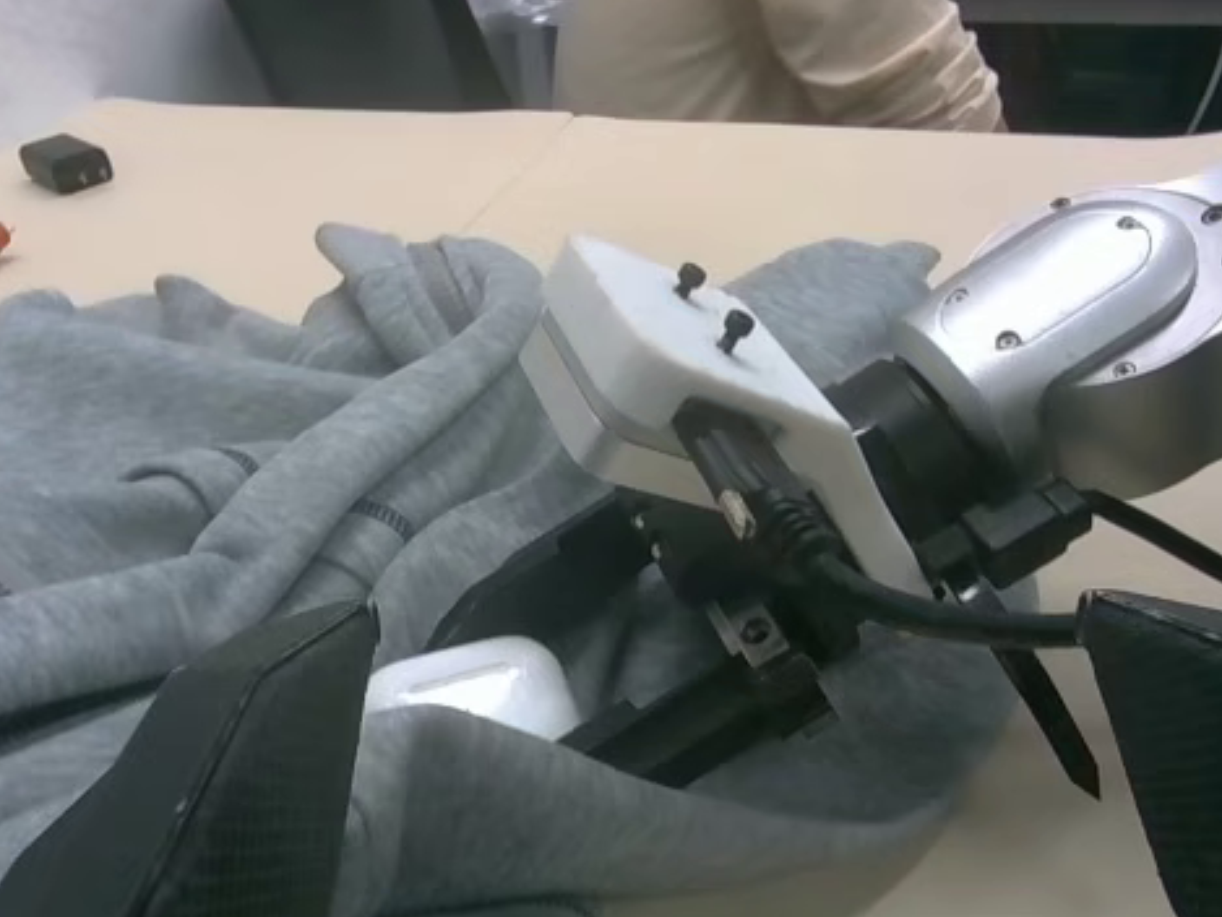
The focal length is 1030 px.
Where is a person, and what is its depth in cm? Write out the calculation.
Location: (775, 24)
Edge pixels: (560, 16), (971, 32)
Size in the image = √((971 - 560)² + (32 - 16)²) = 411 px
True size ≈ 34.0 cm
Depth = focal length × true size / size in the image = 1030 × 34.0 / 411 = 85.2 cm
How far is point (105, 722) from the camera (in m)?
0.214
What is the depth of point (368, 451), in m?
0.280
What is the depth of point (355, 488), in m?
0.276
